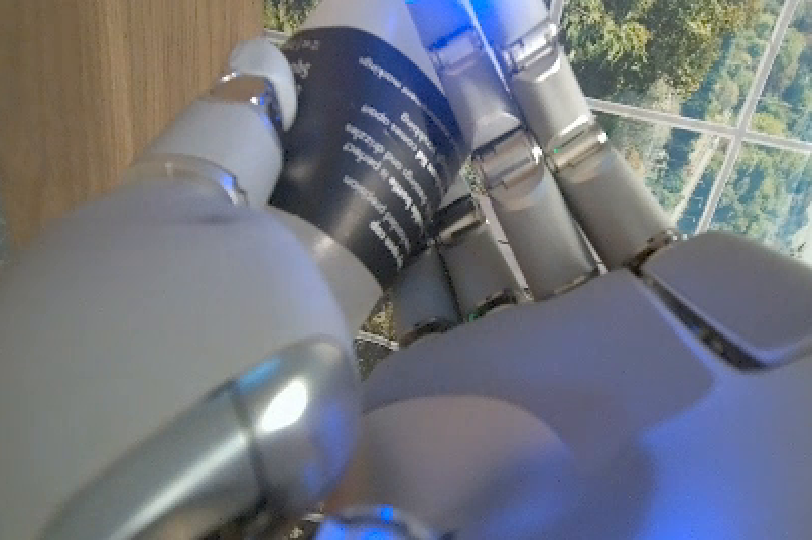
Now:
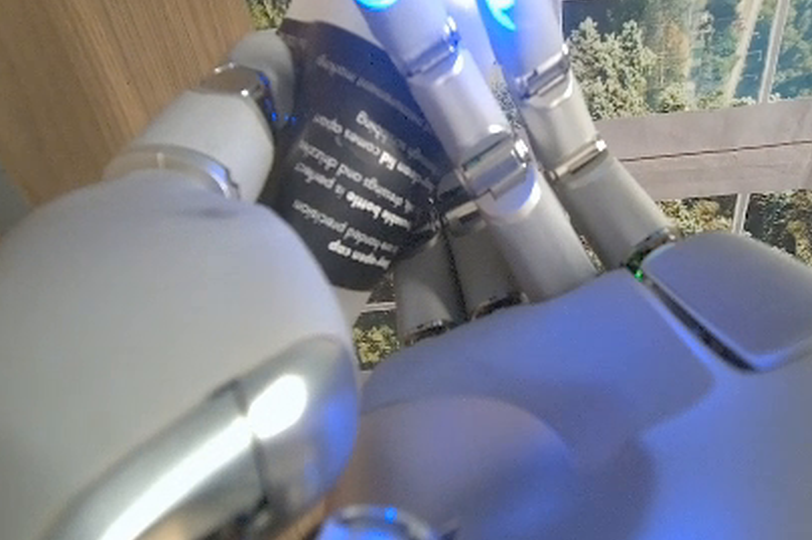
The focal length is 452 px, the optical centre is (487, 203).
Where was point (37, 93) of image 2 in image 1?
[33, 21]
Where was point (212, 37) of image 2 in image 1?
[219, 21]
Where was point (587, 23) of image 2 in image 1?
hidden
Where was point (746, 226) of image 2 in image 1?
hidden
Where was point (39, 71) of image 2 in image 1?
[43, 3]
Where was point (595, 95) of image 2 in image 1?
hidden
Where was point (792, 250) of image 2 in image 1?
hidden
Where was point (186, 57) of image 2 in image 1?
[188, 31]
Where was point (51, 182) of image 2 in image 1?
[14, 104]
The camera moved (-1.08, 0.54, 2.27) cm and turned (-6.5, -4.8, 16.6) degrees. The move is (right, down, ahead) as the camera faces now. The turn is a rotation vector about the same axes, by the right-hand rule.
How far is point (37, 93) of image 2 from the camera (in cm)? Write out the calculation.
In image 1: (33, 21)
Lens distortion: small, but non-square pixels can throw off triangulation
Estimated depth ~ 23.6 cm
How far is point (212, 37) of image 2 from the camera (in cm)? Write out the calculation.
In image 1: (219, 21)
Lens distortion: small, but non-square pixels can throw off triangulation
Estimated depth ~ 37.4 cm
